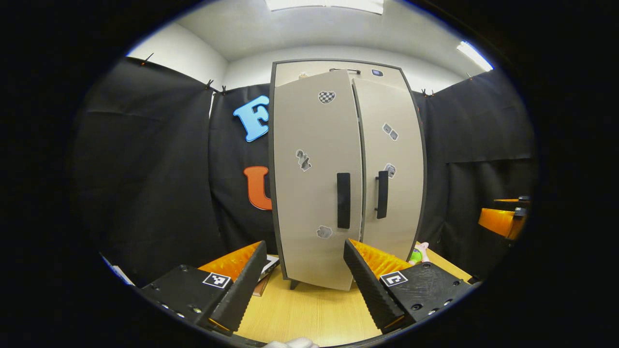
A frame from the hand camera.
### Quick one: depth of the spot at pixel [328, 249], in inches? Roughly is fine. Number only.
14

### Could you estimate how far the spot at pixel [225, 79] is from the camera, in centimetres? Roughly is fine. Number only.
101

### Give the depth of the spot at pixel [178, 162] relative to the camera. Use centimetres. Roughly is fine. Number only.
62

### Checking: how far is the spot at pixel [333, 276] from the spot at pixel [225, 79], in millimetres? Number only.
1735

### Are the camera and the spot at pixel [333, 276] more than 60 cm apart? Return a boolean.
False

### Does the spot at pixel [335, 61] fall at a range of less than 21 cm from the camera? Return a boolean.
False

